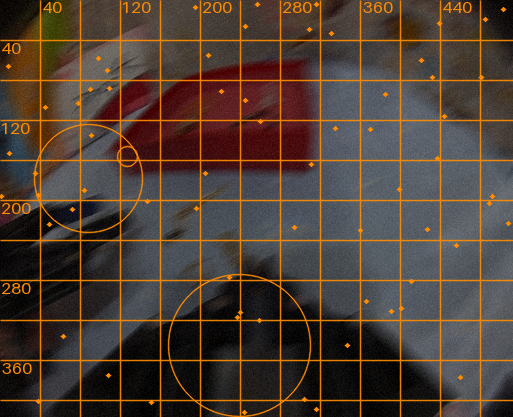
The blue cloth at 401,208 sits 143 mm from the camera.
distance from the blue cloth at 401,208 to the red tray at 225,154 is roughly 170 mm
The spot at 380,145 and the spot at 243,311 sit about 227 mm from each other.
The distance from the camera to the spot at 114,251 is 152 mm.
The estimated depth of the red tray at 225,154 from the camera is 179 mm.
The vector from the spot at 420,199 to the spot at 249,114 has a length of 242 mm.
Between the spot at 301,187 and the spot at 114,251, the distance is 188 mm.
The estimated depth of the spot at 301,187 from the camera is 175 mm.
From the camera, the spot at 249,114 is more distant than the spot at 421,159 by 91 mm.
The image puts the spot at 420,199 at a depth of 144 mm.
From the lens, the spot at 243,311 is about 76 mm away.
